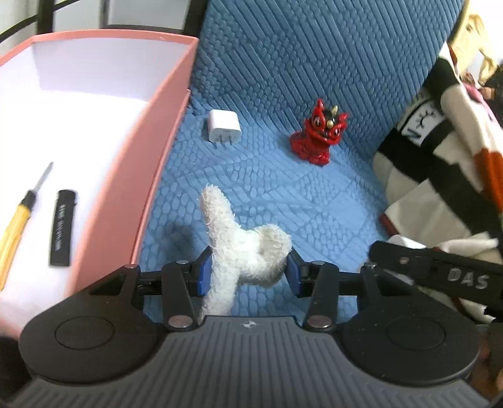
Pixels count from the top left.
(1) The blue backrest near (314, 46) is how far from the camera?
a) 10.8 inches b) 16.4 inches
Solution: a
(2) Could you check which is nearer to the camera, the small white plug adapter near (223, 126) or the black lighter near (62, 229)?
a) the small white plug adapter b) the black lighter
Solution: b
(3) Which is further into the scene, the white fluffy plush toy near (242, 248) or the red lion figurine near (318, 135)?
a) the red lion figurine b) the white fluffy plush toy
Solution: a
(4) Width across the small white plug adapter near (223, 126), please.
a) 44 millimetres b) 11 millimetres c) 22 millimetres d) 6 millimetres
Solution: a
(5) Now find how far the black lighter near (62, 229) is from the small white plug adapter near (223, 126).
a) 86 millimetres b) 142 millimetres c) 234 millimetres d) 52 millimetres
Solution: c
